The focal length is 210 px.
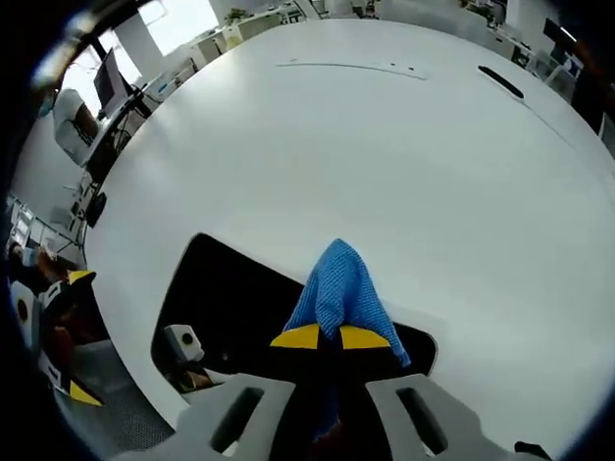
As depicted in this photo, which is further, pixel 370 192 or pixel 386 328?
pixel 370 192

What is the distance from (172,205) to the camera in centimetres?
21.3

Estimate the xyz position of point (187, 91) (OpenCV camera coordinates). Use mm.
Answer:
(-352, -400, 419)

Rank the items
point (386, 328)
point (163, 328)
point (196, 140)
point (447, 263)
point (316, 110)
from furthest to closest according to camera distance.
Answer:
point (196, 140), point (316, 110), point (163, 328), point (447, 263), point (386, 328)

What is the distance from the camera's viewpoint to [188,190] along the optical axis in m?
0.214

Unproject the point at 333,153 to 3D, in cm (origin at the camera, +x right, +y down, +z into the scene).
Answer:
(2.4, -7.3, 18.4)

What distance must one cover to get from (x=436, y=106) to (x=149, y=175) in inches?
17.47

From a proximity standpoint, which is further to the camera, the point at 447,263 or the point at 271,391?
the point at 447,263

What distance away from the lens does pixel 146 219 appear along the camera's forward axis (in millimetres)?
221

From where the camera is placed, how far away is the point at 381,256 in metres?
0.138

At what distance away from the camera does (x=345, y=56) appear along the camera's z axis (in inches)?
10.89

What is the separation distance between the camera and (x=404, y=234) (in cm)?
14.0

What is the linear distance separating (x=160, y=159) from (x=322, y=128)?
0.923 ft

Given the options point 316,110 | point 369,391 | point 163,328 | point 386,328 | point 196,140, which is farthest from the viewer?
point 196,140

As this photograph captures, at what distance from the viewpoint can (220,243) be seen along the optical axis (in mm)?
170

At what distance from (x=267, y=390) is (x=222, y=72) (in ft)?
2.041

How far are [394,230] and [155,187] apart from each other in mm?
316

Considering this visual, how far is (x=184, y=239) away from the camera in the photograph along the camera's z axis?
18.6cm

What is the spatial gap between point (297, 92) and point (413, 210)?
0.743ft

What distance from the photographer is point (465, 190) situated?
0.462ft

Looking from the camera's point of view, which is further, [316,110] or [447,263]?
[316,110]

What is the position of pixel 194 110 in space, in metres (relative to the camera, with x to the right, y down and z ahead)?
(-0.229, -0.240, 0.316)

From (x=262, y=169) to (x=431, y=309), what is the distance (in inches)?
7.51
